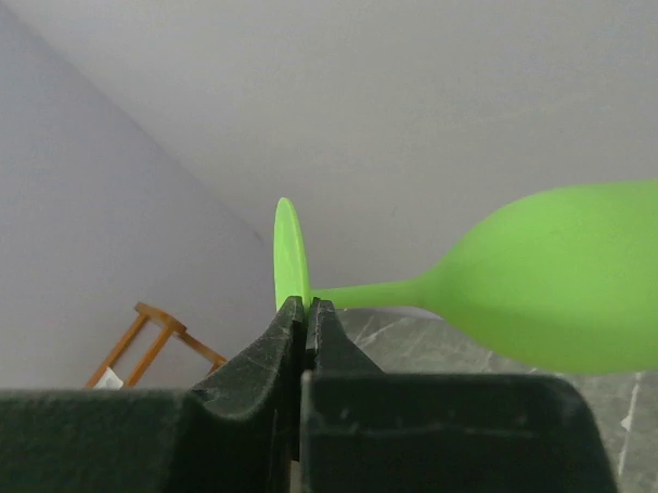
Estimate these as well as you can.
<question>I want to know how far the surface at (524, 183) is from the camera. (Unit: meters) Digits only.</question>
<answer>0.403</answer>
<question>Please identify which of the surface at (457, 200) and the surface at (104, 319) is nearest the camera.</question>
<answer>surface at (457, 200)</answer>
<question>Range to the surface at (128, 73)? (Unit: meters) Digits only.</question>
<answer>0.567</answer>
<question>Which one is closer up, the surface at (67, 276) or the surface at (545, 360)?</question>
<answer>surface at (545, 360)</answer>
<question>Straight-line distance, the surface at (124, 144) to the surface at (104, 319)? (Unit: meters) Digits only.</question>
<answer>0.241</answer>
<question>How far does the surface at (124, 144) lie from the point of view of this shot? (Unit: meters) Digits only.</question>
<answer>0.652</answer>
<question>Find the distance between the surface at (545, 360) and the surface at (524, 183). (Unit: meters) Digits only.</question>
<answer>0.265</answer>
